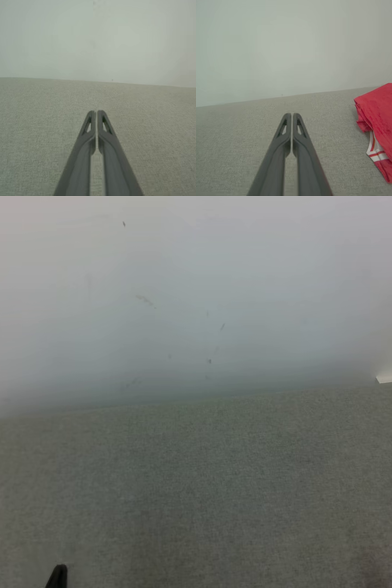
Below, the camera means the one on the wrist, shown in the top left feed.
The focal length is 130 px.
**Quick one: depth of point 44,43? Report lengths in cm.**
52.5 cm

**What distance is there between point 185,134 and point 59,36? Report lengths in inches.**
20.3 in

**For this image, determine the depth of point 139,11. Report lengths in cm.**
50.3 cm

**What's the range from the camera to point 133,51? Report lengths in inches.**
23.2 in

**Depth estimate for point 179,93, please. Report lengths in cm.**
37.5 cm

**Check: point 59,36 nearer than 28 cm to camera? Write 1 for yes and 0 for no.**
0

